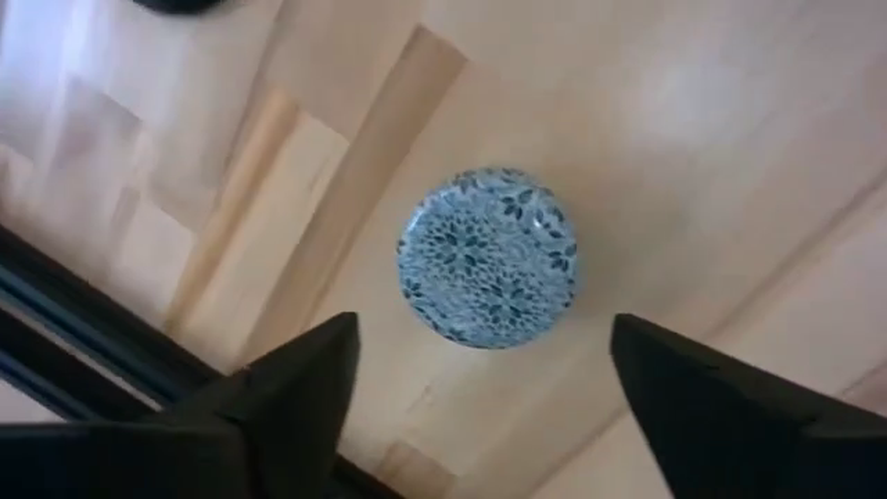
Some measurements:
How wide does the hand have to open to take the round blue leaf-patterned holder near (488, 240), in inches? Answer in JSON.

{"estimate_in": 2.3}

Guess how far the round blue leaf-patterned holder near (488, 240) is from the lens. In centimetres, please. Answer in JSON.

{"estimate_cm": 14.6}

